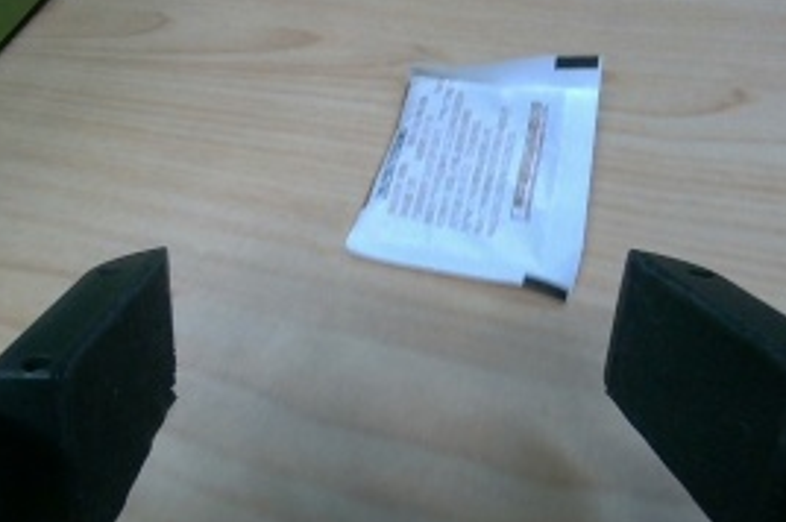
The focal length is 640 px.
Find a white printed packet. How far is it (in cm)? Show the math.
Pixel: (473, 212)
Endpoints: (394, 140), (587, 178)
Size in pixels = √((587 − 394)² + (178 − 140)²) = 197 px
Actual size ≈ 4.5 cm
Depth = focal length × actual size / size in pixels = 640 × 4.5 / 197 = 14.6 cm
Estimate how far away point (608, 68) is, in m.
0.173
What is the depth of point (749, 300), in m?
0.077
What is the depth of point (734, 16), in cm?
18.2
